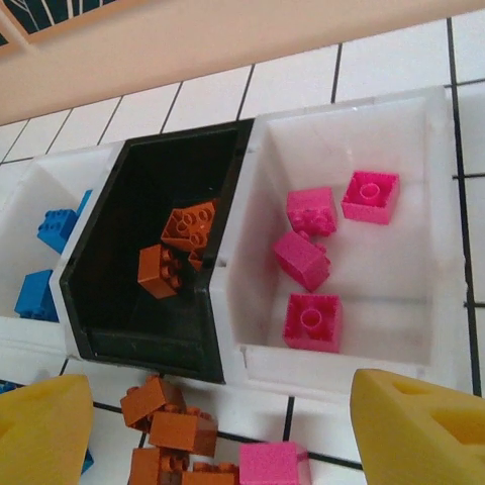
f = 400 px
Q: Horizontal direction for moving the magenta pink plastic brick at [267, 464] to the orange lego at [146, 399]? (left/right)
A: left
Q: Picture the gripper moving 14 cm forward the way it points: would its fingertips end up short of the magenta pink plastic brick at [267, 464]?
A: No
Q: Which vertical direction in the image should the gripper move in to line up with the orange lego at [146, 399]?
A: down
